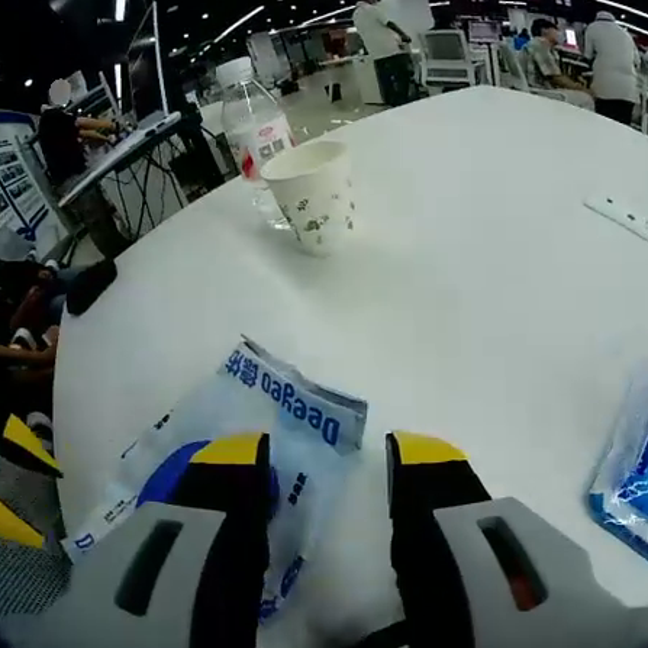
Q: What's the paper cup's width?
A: about 5.4 cm
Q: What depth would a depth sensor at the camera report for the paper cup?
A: about 19.5 cm
